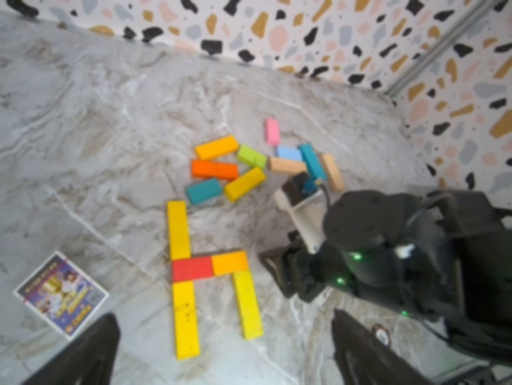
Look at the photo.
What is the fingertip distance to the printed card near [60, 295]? 27.1 cm
